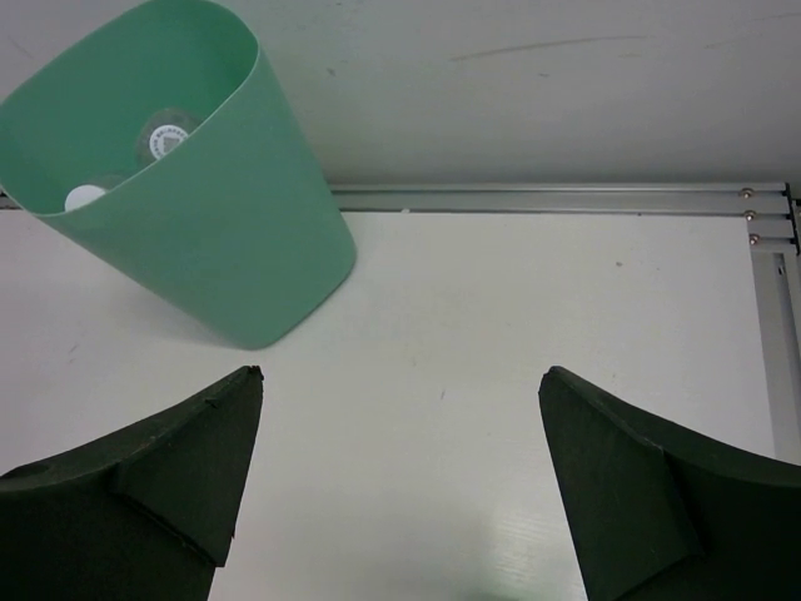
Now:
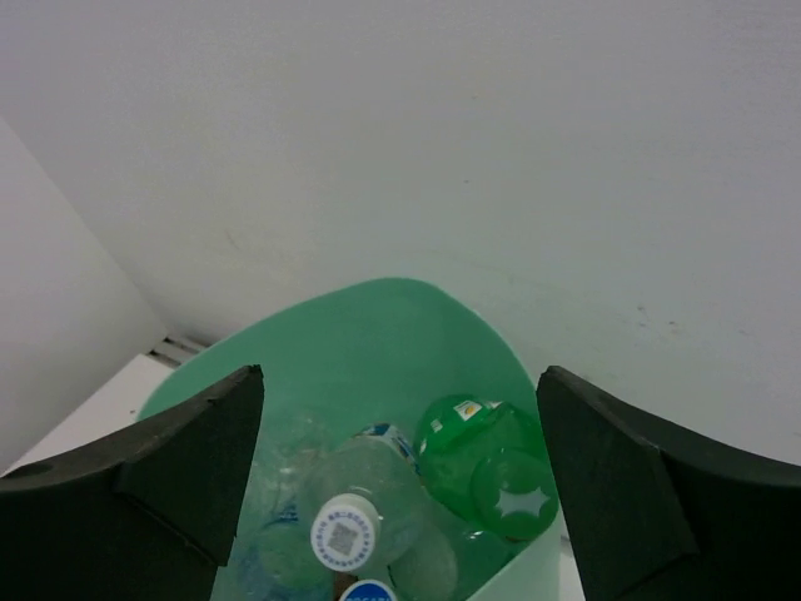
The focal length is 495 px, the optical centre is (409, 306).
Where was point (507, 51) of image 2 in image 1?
out of view
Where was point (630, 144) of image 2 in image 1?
out of view
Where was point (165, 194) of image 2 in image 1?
out of view
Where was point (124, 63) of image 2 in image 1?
out of view
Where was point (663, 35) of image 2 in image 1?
out of view
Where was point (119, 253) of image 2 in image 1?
out of view
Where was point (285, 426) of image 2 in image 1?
[116, 149]
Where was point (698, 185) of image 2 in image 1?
out of view
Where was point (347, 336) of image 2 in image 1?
[135, 61]
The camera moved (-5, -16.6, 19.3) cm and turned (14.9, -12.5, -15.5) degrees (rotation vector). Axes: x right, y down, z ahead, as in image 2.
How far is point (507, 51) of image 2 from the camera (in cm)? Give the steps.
Match in image 1: out of view, so can't triangulate
Depth ≈ 25.0 cm
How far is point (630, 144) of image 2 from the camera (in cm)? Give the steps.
Match in image 1: out of view, so can't triangulate
Depth ≈ 24.6 cm
